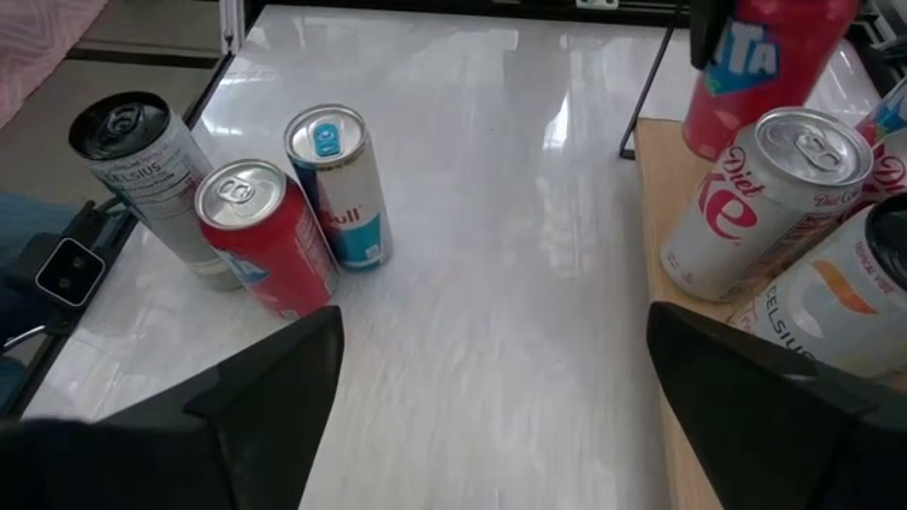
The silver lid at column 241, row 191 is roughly 5 centimetres across.
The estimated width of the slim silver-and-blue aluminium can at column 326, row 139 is 5 centimetres.
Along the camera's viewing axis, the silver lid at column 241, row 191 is 27 centimetres out.
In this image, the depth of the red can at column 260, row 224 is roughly 26 centimetres.
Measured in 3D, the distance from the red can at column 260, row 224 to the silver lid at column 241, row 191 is 3 centimetres.
